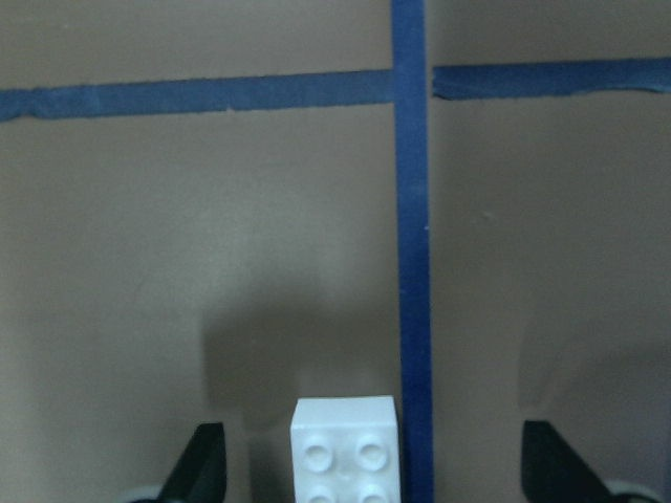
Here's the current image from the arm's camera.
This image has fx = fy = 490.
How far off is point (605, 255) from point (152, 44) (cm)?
About 16.5 cm apart.

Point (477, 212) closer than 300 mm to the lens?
yes

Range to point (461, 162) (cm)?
That's 16.0 cm.

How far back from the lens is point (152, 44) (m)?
It's about 0.158 m away.

